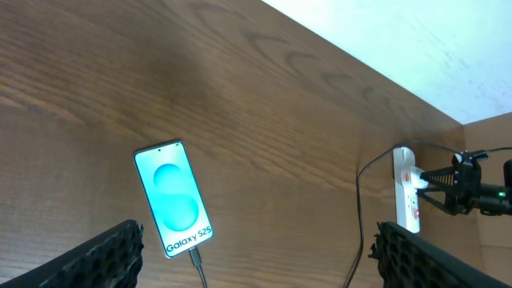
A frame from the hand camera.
width across the phone: 6.7 cm.
the phone major axis length: 14.7 cm.
